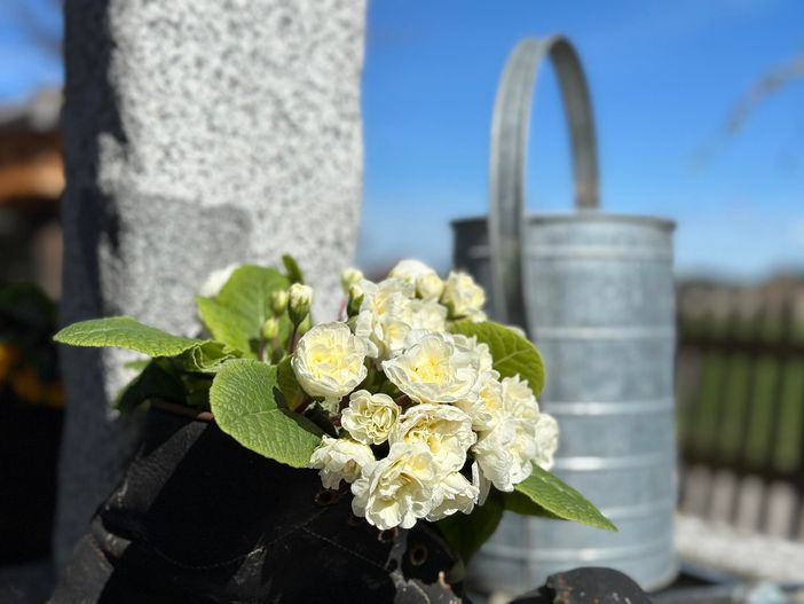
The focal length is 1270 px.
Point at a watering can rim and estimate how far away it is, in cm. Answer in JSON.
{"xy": [581, 219], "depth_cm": 82.5}
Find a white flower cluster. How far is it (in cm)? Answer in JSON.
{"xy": [426, 407], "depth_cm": 50.2}
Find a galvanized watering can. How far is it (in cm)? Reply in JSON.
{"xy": [581, 343], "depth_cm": 83.3}
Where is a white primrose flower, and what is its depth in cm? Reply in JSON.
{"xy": [435, 370], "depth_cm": 50.9}
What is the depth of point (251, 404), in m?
0.504
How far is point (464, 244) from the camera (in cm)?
88.3
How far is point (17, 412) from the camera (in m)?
0.810
